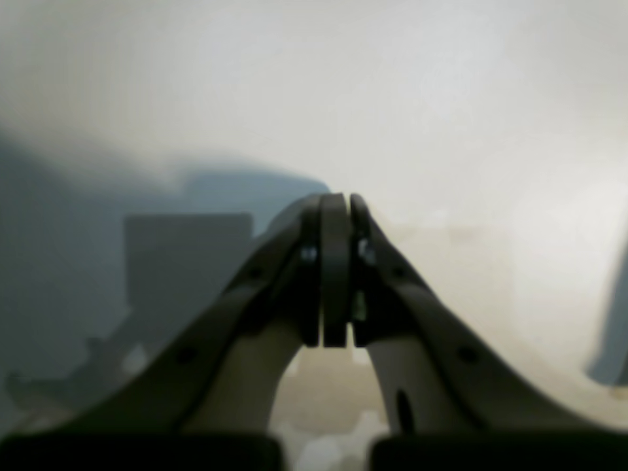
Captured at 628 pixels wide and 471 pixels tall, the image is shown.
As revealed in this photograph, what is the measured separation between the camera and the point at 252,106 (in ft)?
0.390

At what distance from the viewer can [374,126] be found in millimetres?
118

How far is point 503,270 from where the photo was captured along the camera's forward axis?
12.8cm

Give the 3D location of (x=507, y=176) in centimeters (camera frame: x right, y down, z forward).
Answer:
(6.7, -2.0, 12.0)

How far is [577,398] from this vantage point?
13.8cm

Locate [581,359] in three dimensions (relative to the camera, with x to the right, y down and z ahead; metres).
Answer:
(0.106, 0.049, 0.134)

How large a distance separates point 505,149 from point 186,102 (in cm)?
10.8

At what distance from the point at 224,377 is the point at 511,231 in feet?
0.363

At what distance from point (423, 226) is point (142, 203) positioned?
4.00 inches

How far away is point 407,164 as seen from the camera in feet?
0.397

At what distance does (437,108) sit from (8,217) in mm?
159

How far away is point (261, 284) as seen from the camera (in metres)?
0.079

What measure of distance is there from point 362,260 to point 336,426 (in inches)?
3.60

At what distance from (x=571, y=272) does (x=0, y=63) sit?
0.698 feet

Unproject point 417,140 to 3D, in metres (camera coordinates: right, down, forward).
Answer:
(0.035, -0.032, 0.119)

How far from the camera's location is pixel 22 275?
142mm

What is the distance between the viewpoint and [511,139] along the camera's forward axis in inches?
4.59

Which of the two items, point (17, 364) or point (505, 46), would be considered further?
point (17, 364)

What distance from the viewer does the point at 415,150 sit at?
0.392ft
